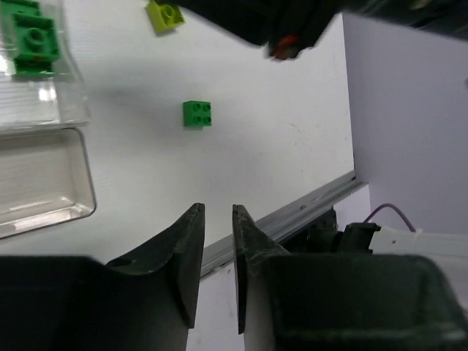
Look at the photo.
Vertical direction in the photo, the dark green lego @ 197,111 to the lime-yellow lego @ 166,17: up.
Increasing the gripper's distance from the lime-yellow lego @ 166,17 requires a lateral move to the right.
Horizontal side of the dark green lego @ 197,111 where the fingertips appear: right
